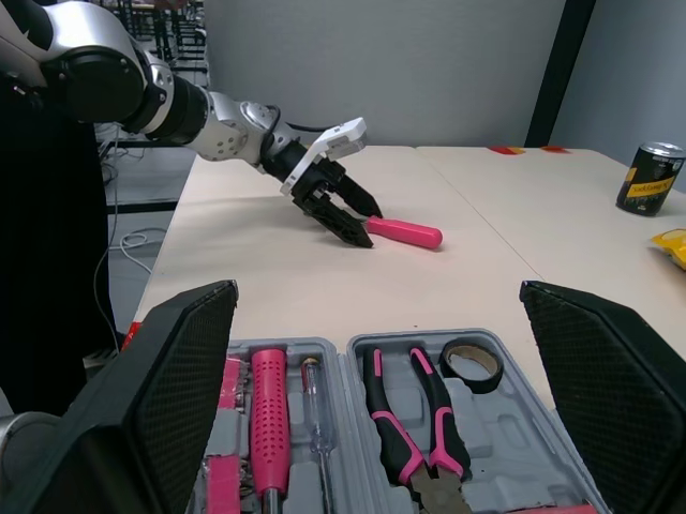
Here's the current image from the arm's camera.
Check: pixel x=419, y=396 nearer than 60 centimetres to camera? Answer yes or no.
yes
Pixel x=661, y=163: how much farther than pixel x=371, y=261, in centimetres?
9.6 centimetres
What distance separates pixel x=606, y=198 from the camera, in centimetres?
61.9 centimetres
Say how far pixel x=187, y=391 is from pixel x=419, y=396. In centimetres, please.
22.7 centimetres
checking depth order, pixel x=332, y=243 or pixel x=187, y=391 nearer the camera?
pixel x=187, y=391
please estimate depth for pixel x=553, y=301
In centimetres, please.
9.0 centimetres
